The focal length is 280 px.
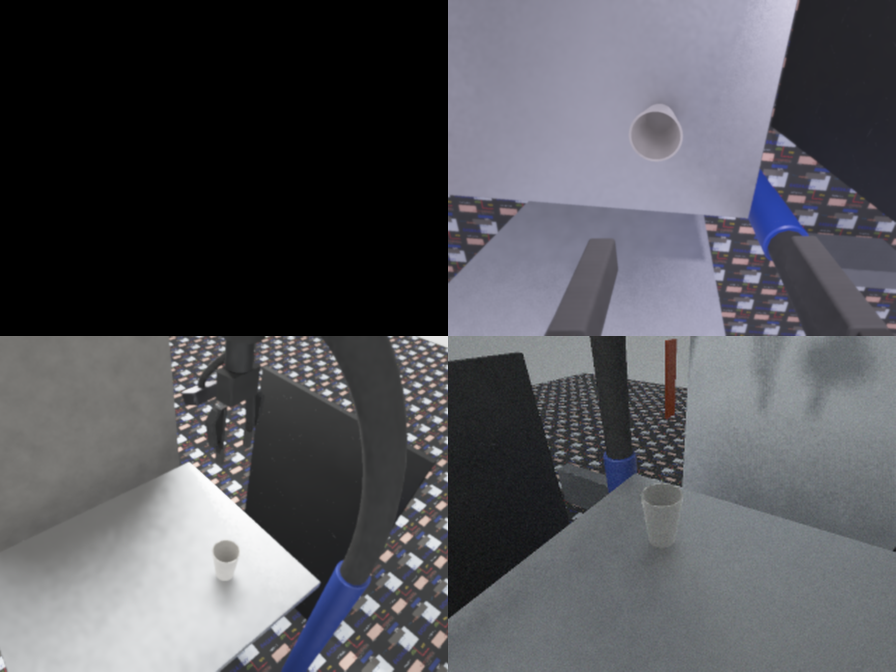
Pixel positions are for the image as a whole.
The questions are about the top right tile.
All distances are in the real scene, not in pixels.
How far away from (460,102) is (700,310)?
691mm

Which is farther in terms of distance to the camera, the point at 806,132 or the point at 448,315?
the point at 806,132

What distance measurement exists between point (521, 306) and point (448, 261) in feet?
4.647

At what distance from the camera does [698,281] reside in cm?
81.7

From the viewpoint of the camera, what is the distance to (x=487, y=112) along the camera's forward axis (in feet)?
1.498

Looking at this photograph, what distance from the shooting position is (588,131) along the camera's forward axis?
46.7 centimetres

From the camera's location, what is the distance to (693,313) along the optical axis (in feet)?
2.342

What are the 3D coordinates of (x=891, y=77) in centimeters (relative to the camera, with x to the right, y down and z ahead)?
(49.7, -20.5, 62.9)

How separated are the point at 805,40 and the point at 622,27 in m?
0.924

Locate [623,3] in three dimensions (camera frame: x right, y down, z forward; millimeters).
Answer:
(-68, -234, 395)

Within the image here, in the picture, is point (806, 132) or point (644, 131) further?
point (806, 132)

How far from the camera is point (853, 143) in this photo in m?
0.740

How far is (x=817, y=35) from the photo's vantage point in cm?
97.6

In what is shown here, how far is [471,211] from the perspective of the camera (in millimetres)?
1550

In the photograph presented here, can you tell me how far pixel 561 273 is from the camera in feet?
2.617

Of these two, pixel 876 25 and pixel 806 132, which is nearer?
pixel 876 25

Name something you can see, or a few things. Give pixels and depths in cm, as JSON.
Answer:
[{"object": "cup", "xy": [655, 133], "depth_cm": 45.8}]

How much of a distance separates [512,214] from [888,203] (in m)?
1.674
